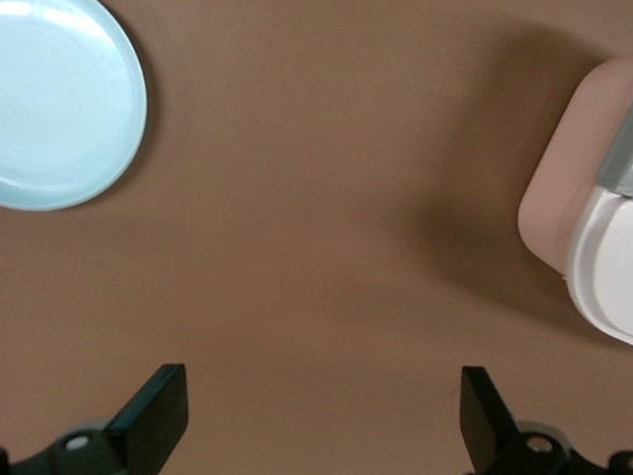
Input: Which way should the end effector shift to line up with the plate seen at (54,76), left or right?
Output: Hmm, left.
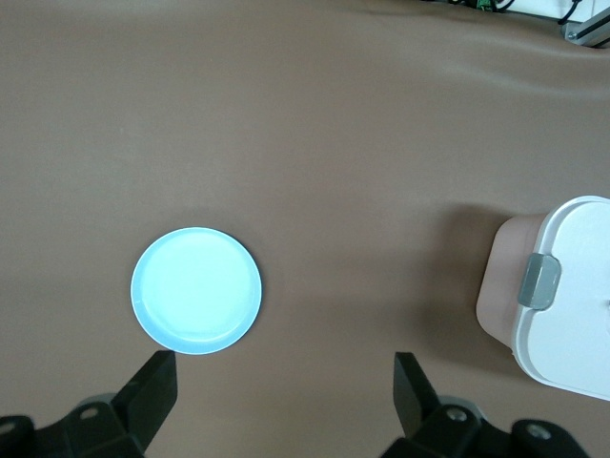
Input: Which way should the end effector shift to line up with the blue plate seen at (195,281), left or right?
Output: Hmm, left.
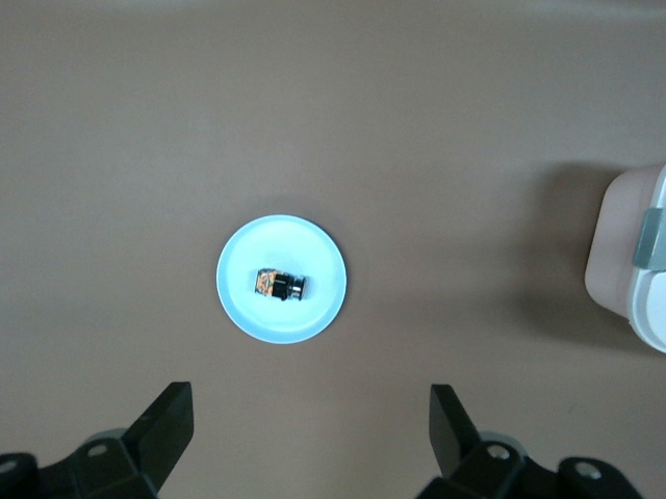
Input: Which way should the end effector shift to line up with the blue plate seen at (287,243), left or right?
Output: Hmm, left.
